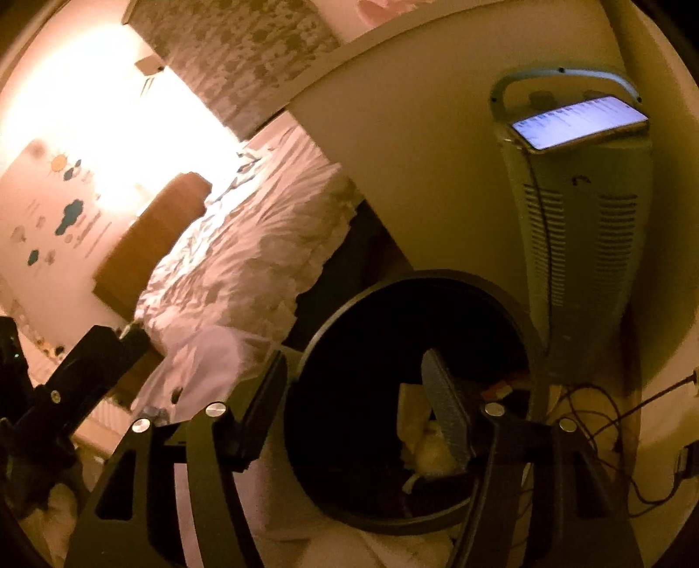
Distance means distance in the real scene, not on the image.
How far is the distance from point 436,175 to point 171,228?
257.8 centimetres

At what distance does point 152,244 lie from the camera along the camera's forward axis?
198.8 cm

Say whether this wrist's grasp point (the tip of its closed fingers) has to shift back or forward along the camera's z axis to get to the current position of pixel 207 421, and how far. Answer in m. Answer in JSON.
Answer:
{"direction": "back", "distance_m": 0.062}

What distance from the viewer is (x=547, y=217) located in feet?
0.812

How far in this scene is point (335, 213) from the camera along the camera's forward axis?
0.826 metres

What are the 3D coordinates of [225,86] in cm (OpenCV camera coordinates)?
(-95.6, -155.3, 143.3)

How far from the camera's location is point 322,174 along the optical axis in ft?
2.851

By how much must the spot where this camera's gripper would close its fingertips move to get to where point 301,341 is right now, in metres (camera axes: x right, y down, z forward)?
(-0.127, 0.088, 0.537)

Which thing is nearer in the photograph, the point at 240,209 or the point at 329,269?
the point at 329,269

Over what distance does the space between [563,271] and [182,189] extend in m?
2.975

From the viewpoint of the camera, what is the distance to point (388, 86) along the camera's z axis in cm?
32.1

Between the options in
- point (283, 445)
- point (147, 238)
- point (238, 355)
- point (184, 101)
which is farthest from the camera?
point (147, 238)

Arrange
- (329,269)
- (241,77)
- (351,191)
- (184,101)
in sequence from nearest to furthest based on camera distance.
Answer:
1. (329,269)
2. (351,191)
3. (241,77)
4. (184,101)

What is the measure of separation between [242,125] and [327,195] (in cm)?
161.2

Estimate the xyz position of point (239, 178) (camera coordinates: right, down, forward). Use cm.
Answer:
(-96.5, -97.7, 204.4)

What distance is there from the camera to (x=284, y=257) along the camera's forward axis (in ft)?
2.292

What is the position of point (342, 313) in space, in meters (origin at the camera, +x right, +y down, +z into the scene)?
(-0.011, 0.027, 0.342)

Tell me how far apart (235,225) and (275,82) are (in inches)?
42.19

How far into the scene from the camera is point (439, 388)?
0.093 meters

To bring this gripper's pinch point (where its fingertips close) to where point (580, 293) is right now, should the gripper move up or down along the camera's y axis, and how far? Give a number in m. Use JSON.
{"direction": "up", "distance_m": 0.035}

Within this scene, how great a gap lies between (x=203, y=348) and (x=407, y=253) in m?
0.494

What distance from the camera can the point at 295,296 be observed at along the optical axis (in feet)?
2.267

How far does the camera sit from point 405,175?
45.9 cm

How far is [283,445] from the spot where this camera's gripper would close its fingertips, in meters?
0.164

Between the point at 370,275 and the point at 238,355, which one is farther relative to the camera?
the point at 370,275

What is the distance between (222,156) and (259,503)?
2.678m

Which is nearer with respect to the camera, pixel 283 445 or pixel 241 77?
pixel 283 445
